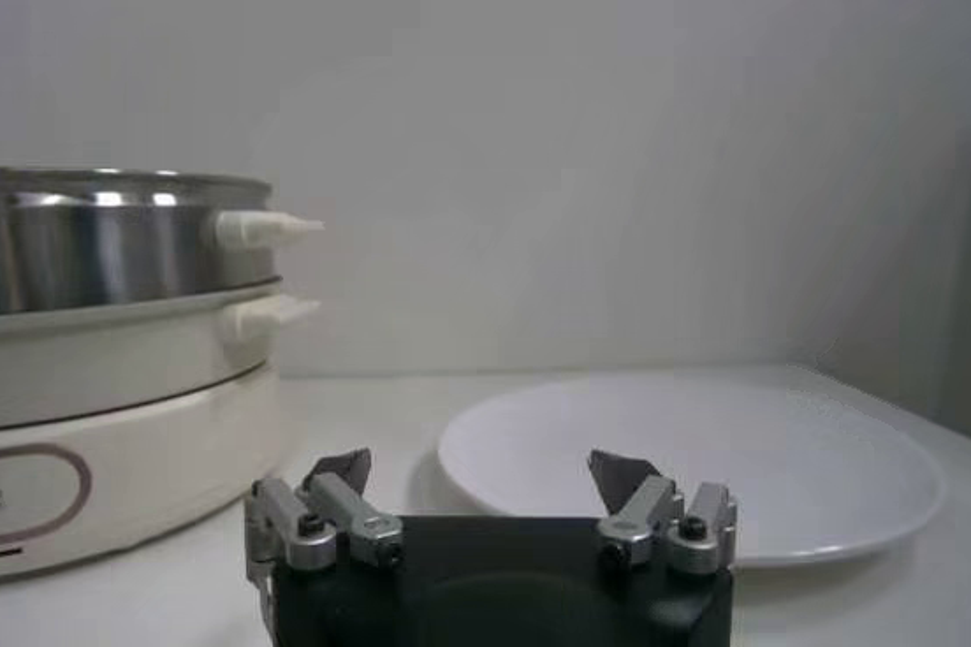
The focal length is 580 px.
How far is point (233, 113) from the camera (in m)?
0.633
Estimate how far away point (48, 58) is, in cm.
62.0
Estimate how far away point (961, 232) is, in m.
0.656
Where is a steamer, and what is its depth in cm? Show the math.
Position in the image: (62, 380)
Opposite edges: (102, 169), (102, 552)
Span in the image = 552 - 169 = 383 px
Actual span ≈ 21.4 cm
Depth = focal length * actual span / span in the image = 580 * 21.4 / 383 = 32.4 cm
